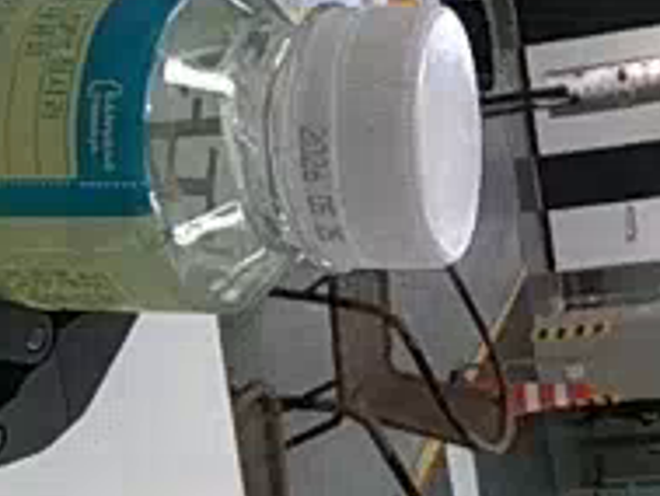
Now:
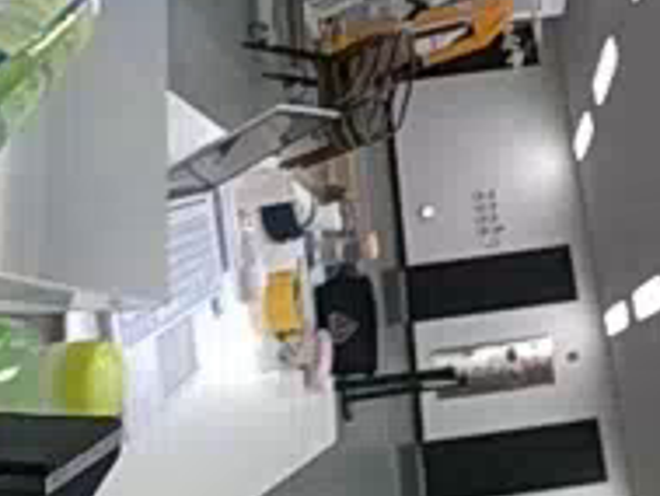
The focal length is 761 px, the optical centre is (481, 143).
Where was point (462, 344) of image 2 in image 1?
[574, 65]
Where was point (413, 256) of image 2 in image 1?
out of view
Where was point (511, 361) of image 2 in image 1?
[621, 81]
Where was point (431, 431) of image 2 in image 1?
[545, 145]
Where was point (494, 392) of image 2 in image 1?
[605, 110]
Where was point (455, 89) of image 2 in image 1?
out of view
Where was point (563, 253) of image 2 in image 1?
out of view
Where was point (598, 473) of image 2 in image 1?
out of view
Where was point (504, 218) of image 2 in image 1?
out of view
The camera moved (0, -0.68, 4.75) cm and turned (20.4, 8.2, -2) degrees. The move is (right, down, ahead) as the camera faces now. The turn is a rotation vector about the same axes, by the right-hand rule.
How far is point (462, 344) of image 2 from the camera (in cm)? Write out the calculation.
In image 1: (574, 65)
Lens distortion: small
With the camera's turn undone = (574, 65) rotated by (-20.4, -8.2, 2) degrees = (462, 342)
Disparity in y = 342 - 344 = -2 px, too small to triangulate
Depth by eye ≈ 673.9 cm
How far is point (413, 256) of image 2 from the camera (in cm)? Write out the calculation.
In image 1: out of view, so can't triangulate
Depth by eye ≈ 661.2 cm
